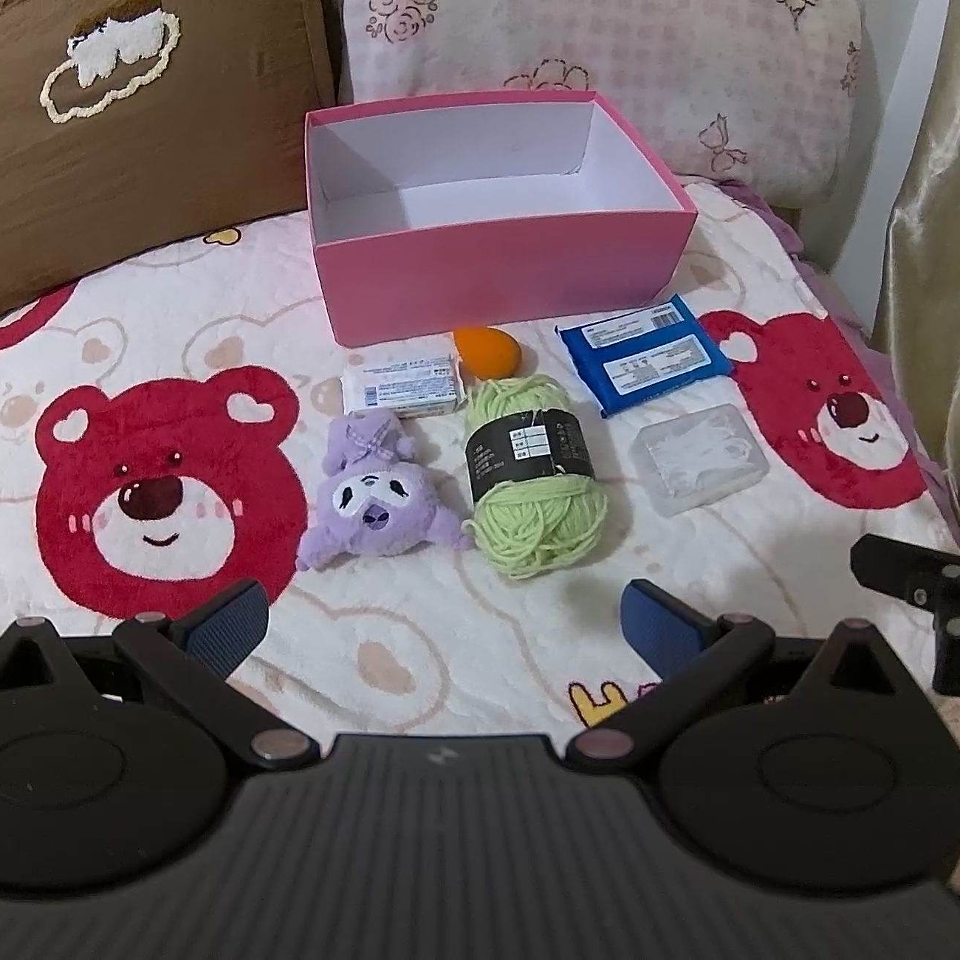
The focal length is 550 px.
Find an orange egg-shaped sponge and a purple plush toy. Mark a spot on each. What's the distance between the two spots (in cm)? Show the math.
Orange egg-shaped sponge: at (489, 354), depth ≈ 38.6 cm
Purple plush toy: at (378, 508), depth ≈ 32.7 cm
Difference across the image ≈ 12.5 cm
Depth difference = 38.6 - 32.7 = 5.9 cm
Total distance = √(difference across the image² + depth difference²) = √(12.5² + 5.9²) = 13.8 cm
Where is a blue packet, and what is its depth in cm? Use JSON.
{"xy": [640, 354], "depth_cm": 40.2}
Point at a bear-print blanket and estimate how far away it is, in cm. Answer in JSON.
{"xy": [115, 451], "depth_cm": 38.0}
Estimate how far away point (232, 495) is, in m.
0.363
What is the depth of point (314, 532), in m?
0.327
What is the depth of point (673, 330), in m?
0.409
